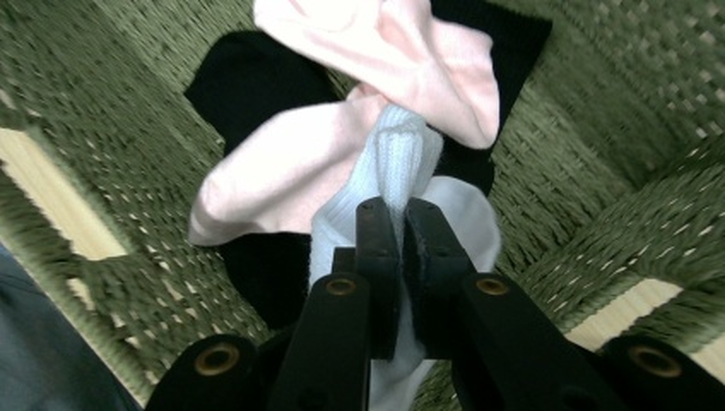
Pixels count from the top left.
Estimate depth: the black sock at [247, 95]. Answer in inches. 8.7 in.
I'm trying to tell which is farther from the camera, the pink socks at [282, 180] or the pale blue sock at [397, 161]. The pink socks, it's more distant.
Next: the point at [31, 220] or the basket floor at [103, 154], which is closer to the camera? Should be the point at [31, 220].
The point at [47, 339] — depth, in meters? 0.272 m, roughly.
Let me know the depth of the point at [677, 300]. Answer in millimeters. It's roughly 119 mm from the lens.
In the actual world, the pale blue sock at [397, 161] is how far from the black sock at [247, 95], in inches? ~5.5 in
